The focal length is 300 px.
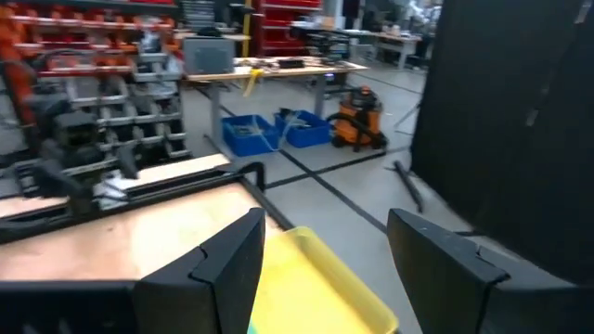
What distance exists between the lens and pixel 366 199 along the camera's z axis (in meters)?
2.412

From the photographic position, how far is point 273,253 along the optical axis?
57.8 centimetres

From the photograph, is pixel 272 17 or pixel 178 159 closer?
pixel 178 159

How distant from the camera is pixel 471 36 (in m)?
2.107

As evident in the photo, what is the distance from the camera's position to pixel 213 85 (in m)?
2.792

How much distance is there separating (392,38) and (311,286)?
282.54 inches

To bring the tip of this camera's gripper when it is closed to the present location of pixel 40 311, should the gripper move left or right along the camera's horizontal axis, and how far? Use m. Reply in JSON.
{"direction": "left", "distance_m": 0.041}

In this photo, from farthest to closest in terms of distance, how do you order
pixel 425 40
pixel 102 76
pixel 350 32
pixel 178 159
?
pixel 425 40, pixel 350 32, pixel 178 159, pixel 102 76

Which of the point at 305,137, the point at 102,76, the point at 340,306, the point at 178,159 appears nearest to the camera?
the point at 340,306

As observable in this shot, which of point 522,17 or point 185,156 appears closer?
point 522,17

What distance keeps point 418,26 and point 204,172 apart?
24.195 ft

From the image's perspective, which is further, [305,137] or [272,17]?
[272,17]

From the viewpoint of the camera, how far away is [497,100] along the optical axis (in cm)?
193.8

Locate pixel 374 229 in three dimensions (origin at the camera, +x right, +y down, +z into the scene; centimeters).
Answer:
(52.2, 42.0, 206.2)

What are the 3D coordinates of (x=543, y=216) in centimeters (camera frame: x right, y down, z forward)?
(142.3, 28.0, 172.7)

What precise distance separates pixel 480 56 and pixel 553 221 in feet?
3.767

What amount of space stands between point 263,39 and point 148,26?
3.387 metres

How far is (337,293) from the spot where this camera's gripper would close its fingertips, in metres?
0.481

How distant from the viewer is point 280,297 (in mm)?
529

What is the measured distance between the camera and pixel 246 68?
2.666m

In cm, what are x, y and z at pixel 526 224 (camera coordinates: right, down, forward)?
(139.9, 34.7, 182.3)

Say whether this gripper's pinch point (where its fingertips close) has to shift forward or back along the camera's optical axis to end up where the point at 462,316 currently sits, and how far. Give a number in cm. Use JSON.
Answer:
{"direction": "back", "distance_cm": 4.3}

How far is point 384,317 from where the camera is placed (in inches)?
17.50

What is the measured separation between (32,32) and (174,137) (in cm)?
100.6

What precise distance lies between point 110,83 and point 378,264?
6.999 ft

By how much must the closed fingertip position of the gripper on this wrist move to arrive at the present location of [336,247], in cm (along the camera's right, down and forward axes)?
(22.7, 47.5, 177.1)

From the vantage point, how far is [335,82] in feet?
15.682
